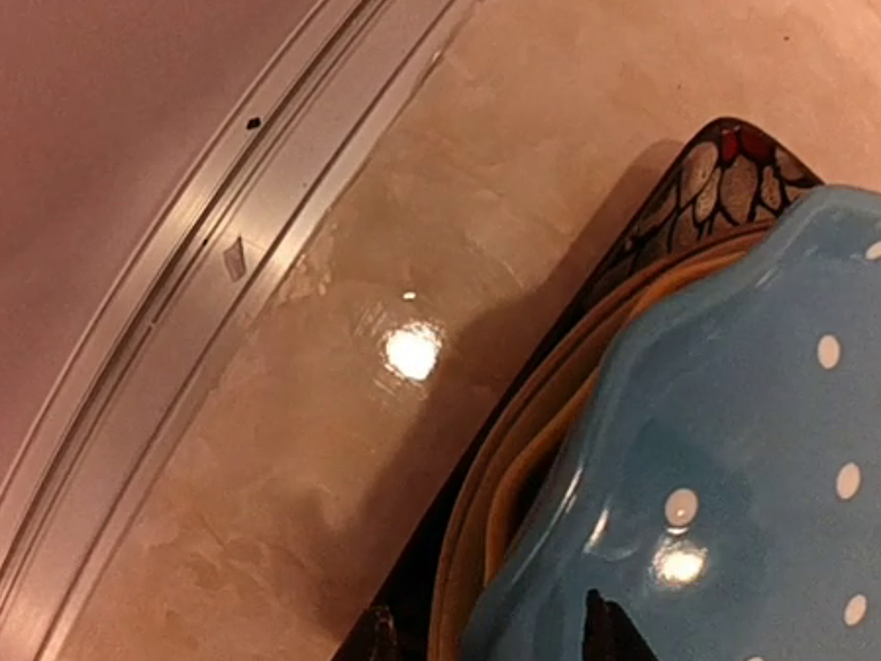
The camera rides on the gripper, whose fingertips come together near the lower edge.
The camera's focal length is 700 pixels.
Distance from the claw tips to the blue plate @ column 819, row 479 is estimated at 78 mm.
